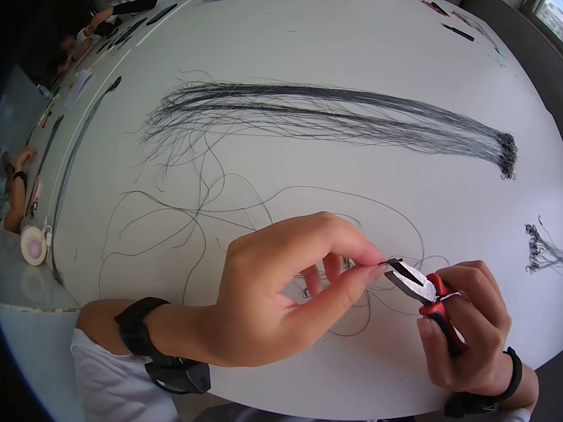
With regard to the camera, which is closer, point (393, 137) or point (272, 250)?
point (272, 250)

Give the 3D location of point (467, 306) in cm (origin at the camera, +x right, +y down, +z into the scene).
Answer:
(10.9, 5.9, 8.4)

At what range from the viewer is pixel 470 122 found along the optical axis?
7.35 inches

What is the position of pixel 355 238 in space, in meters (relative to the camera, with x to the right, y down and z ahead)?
(0.033, 0.013, 0.094)

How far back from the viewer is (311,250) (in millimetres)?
89

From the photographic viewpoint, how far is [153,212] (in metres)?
0.211

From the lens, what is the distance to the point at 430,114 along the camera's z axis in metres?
0.197

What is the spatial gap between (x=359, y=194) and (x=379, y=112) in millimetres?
103

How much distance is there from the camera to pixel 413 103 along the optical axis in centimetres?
20.2

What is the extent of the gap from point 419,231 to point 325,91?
0.599 ft

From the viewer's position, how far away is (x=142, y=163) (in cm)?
23.4

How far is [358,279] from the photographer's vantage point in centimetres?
9.9

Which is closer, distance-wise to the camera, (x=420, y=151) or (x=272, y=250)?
(x=272, y=250)

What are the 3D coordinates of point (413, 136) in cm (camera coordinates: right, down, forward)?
(13.9, -8.2, 19.2)

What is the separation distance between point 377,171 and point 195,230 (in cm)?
18.5

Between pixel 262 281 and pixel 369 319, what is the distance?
0.129m

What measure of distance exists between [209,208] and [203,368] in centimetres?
15.4

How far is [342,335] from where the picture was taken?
16.0 centimetres

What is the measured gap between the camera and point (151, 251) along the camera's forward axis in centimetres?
19.9

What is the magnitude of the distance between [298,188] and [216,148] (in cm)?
10.1
